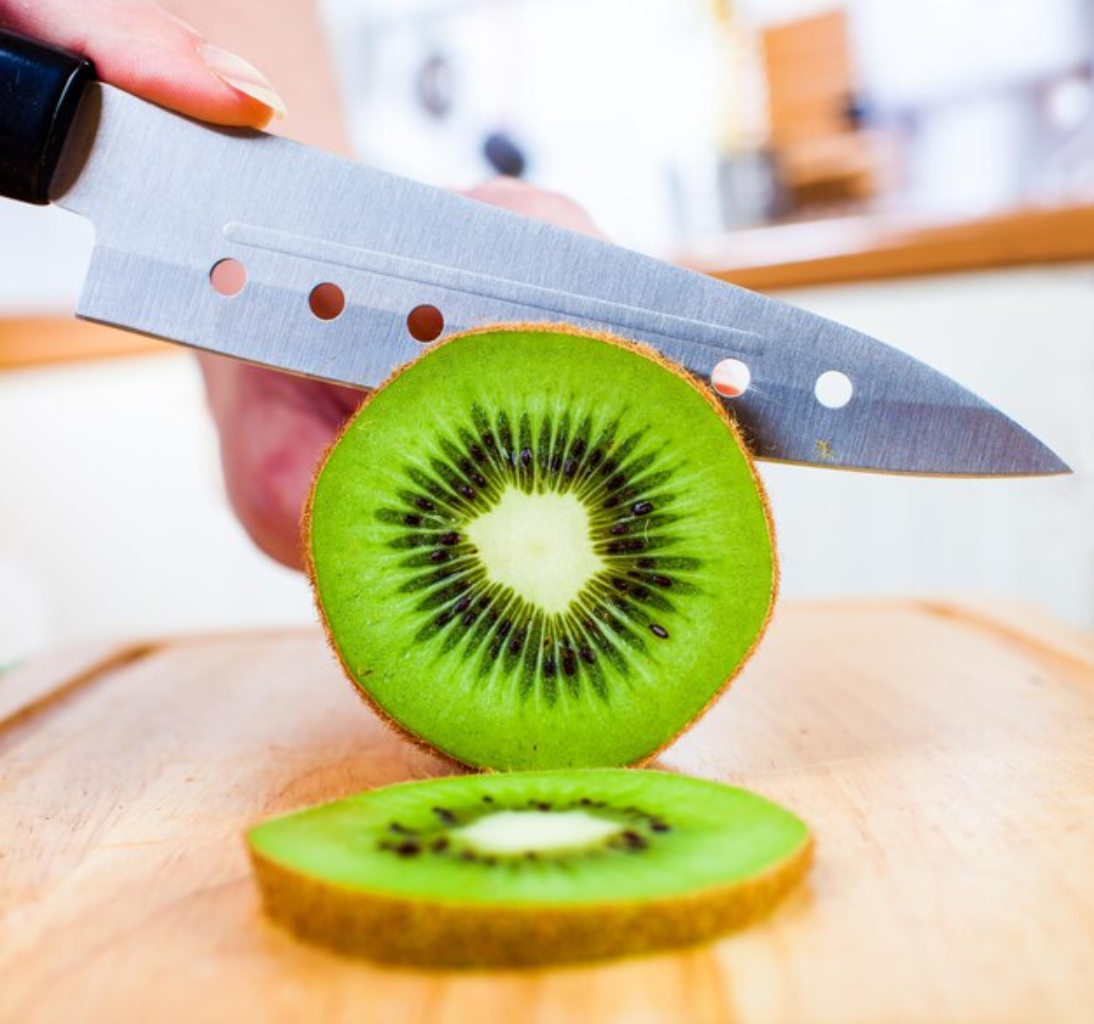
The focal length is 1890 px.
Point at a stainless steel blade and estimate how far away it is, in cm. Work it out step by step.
Position in the image: (472, 282)
Opposite edges: (60, 184), (1066, 470)
Size in the image = √((1066 - 60)² + (470 - 184)²) = 1046 px
Physical size ≈ 12.2 cm
Distance = focal length · physical size / size in the image = 1890 · 12.2 / 1046 = 22.0 cm
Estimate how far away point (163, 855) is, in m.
0.20
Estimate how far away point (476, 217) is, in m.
0.22
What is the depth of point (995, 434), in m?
0.22
